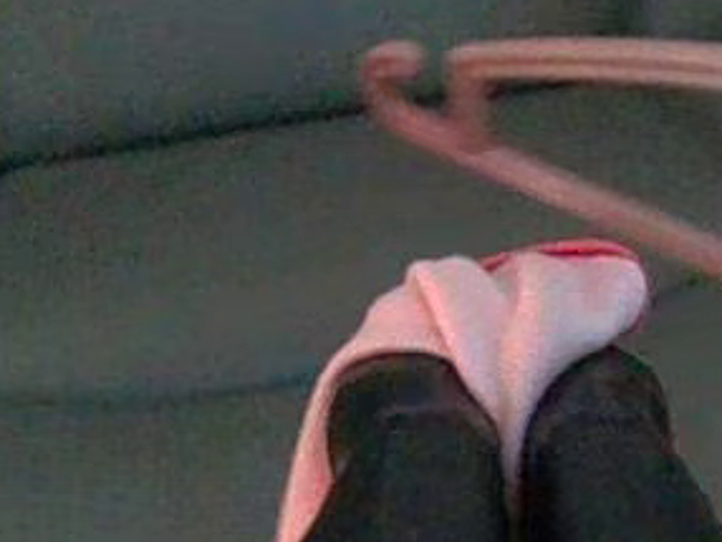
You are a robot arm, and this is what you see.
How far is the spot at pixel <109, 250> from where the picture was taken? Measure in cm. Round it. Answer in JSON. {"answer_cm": 63}
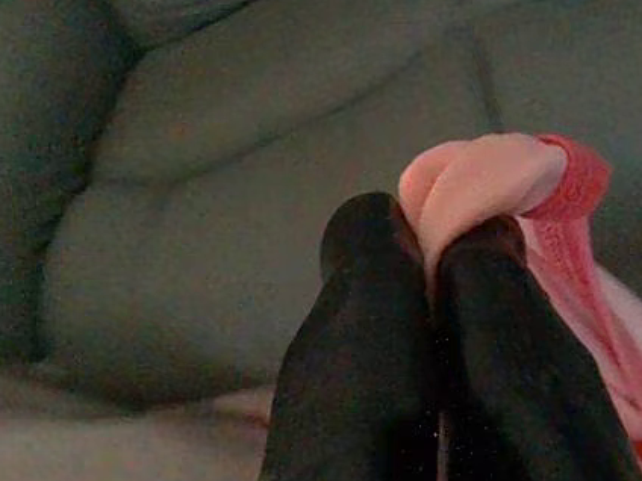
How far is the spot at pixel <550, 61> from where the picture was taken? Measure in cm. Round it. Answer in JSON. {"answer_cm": 46}
